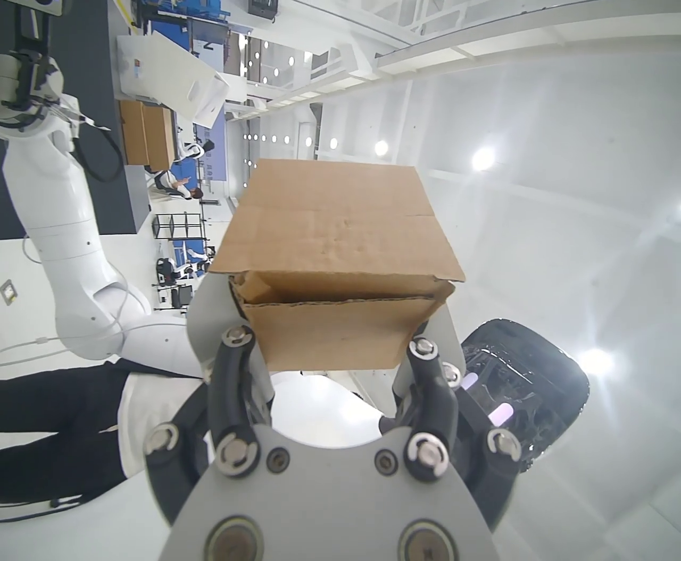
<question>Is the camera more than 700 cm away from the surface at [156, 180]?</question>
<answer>no</answer>
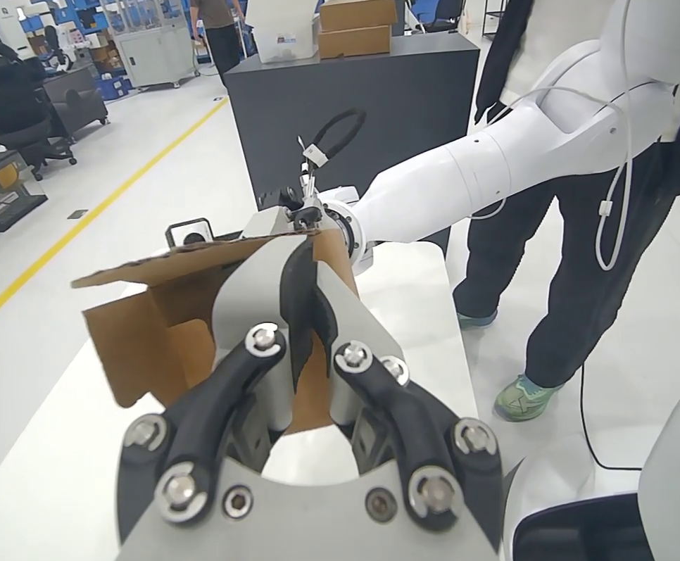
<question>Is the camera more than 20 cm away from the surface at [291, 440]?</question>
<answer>yes</answer>
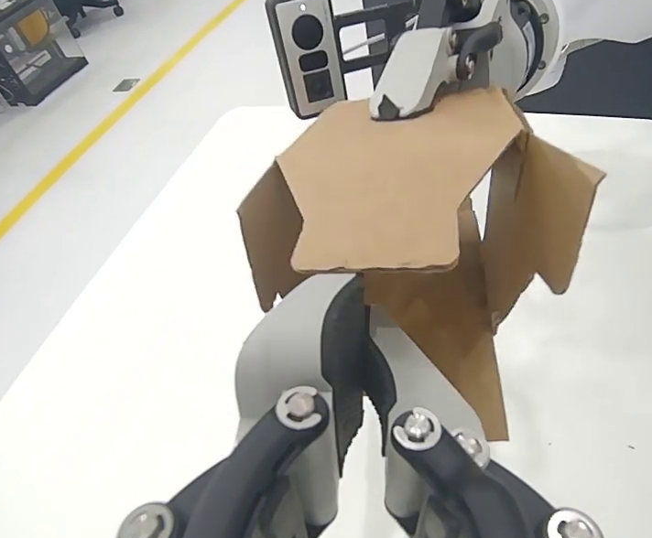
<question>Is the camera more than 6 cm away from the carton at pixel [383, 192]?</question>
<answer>yes</answer>
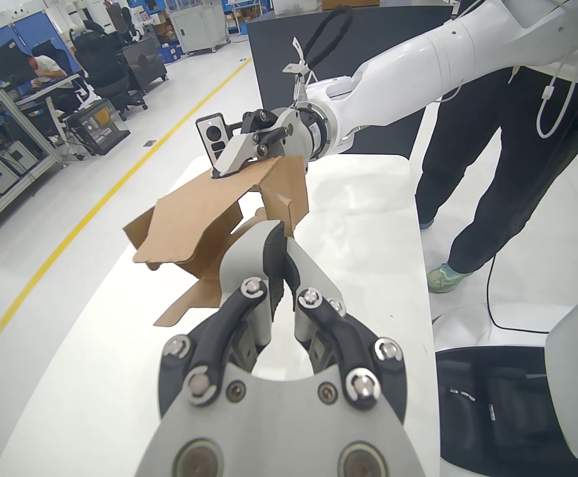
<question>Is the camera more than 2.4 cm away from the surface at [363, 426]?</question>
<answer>yes</answer>
